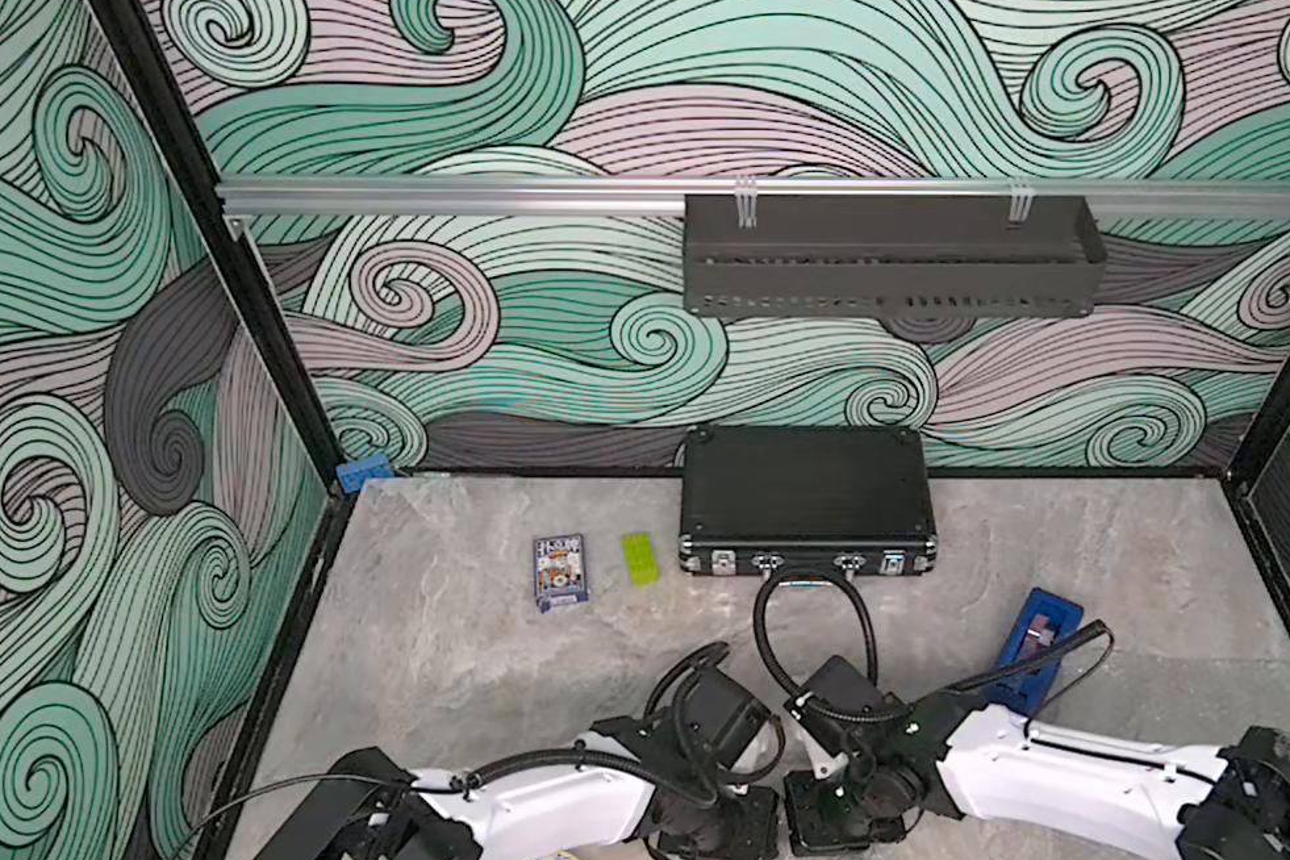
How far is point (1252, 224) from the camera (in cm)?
101.7
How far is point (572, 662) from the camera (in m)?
1.06
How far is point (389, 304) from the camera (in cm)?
109.9
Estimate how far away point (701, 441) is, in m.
1.20
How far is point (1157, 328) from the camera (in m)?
1.13
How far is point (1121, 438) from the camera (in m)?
1.25
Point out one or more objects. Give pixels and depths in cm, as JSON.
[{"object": "black hard case", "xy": [775, 501], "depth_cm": 114.6}, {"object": "blue playing cards box", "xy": [555, 560], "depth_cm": 112.5}, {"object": "blue toy brick", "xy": [354, 476], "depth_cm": 124.6}, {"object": "green toy brick", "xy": [638, 550], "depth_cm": 114.0}]
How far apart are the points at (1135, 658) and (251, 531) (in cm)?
100.0
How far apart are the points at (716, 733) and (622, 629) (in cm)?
38.4
